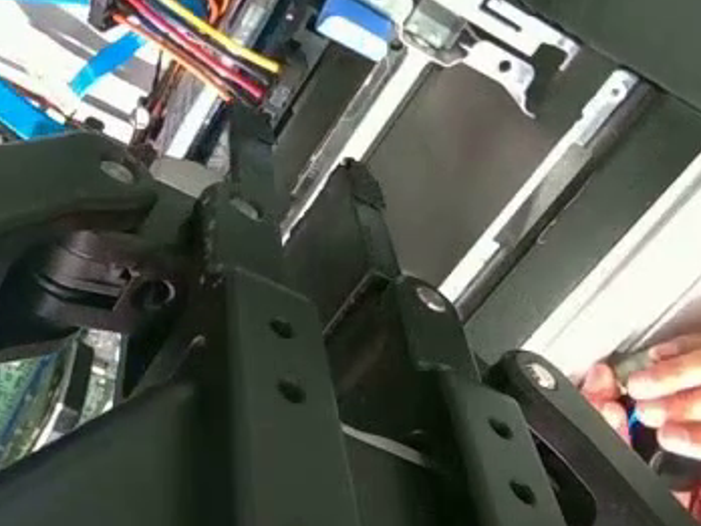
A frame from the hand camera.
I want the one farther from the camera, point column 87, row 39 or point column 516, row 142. The more distant is point column 87, row 39.
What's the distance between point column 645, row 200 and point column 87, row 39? roughly 0.24 metres
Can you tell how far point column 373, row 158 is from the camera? 0.37 metres, roughly.
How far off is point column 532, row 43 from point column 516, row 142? Straight line: 0.06 metres.
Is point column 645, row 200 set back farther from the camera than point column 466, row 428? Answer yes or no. Yes.
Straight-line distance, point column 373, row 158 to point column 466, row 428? It comes to 0.29 metres.
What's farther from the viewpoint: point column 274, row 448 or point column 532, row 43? Point column 532, row 43 is deeper.
